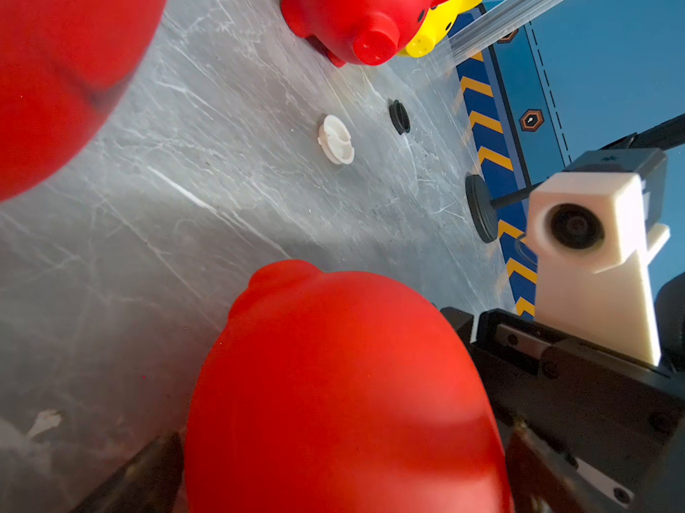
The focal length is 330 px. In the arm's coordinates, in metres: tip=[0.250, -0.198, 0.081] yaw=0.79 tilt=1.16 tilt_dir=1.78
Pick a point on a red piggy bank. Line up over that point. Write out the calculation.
Red piggy bank: pixel (345, 452)
Spot straight below the gripper: (347, 448)
Error right in the image: about -0.020 m
Error up in the image: about 0.002 m
Image right, in the arm's axes = (cos(yaw), sin(yaw)) = (cos(0.79), sin(0.79)) = (0.704, 0.710)
Image up, in the arm's axes = (-sin(yaw), cos(yaw)) = (-0.710, 0.704)
Move = error right * image right + error up * image up = -0.020 * (0.704, 0.710) + 0.002 * (-0.710, 0.704) = (-0.015, -0.013) m
Goal = tip + move = (0.250, -0.198) + (-0.015, -0.013) = (0.235, -0.211) m
Length of the move = sqrt((-0.015)^2 + (-0.013)^2) = 0.01985 m
Lined up before the move (within 0.02 m)? 0.01985 < 0.02, so yes
